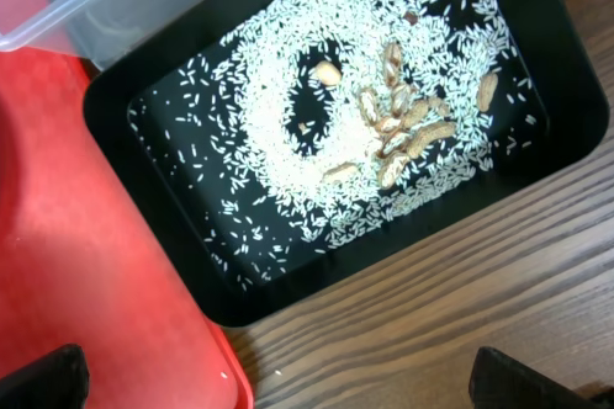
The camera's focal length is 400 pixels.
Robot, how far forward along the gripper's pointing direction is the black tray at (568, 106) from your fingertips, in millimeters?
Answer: Something like 175 mm.
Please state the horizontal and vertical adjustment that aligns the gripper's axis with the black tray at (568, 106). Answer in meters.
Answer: You'd move 0.174 m to the right and 0.034 m up.
